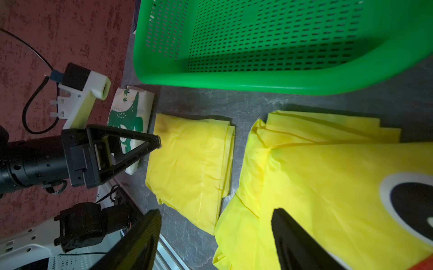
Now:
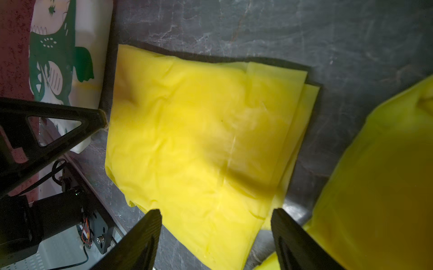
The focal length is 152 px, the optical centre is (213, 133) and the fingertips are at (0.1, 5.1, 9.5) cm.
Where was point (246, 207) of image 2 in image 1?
[214, 186]
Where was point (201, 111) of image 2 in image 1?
[192, 141]
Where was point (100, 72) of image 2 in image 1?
[146, 128]
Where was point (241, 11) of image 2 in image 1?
[207, 97]
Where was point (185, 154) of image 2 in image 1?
[187, 164]
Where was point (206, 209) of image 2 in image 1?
[197, 192]
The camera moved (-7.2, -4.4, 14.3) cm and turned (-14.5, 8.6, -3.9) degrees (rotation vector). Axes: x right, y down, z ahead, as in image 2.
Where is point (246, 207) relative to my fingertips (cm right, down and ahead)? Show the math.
Match in image 1: (214, 186)
Lens distortion: small
With the camera's turn undone = (214, 186) rotated by (14.5, -8.6, 3.9) degrees = (189, 145)
Shift in y = 145 - 207 = -62 px
Pixels from centre = 145 - 133 = 12 px
Depth = (focal length · move down - pixels from centre · move ahead) / shift = (152 · (-4.4) - 12 · 14.3) / (-62) = (-668.8 - 171.6) / (-62) = -840.4 / (-62) = 13.6 cm
Right of the camera ≈ 2.9 cm
Down from the camera ≈ 6.2 cm
From the fingertips = (right, down, depth) - fingertips = (2.9, 6.2, 13.6) - (0.1, 5.1, 9.5) = (2.8, 1.1, 4.1) cm
Between the fingers? no
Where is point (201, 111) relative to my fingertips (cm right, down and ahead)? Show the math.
Match in image 1: (192, 141)
Lens distortion: small
With the camera's turn undone = (192, 141) rotated by (14.5, -8.6, 3.9) degrees = (168, 99)
Shift in x = 168 - 201 = -33 px
Pixels from centre = 168 - 213 = -45 px
Depth = (focal length · move right - pixels from centre · move ahead) / shift = (152 · (-7.2) - (-45) · 14.3) / (-33) = (-1094.4 - (-643.5)) / (-33) = -450.9 / (-33) = 13.7 cm
Right of the camera ≈ -1.1 cm
Down from the camera ≈ -1.8 cm
From the fingertips = (right, down, depth) - fingertips = (-1.1, -1.8, 13.7) - (0.1, 5.1, 9.5) = (-1.2, -6.9, 4.2) cm
Between the fingers? no
